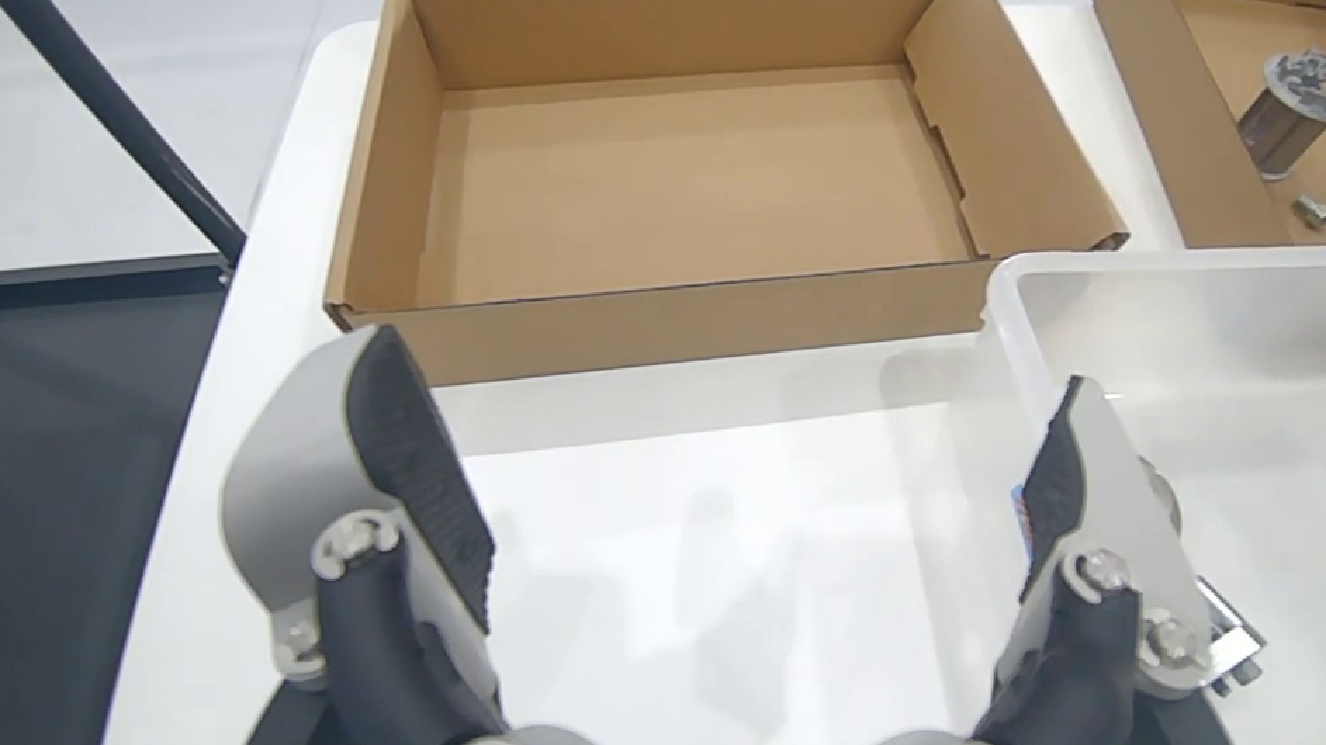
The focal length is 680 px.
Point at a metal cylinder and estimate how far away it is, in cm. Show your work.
Pixel: (1308, 97)
Edges: (1264, 70), (1316, 137)
Size in pixels = √((1316 - 1264)² + (137 - 70)²) = 85 px
Real size ≈ 4.6 cm
Depth = focal length · real size / size in pixels = 680 · 4.6 / 85 = 36.8 cm
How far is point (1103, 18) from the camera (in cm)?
44.0
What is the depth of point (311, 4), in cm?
126.1
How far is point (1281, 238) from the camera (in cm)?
29.6
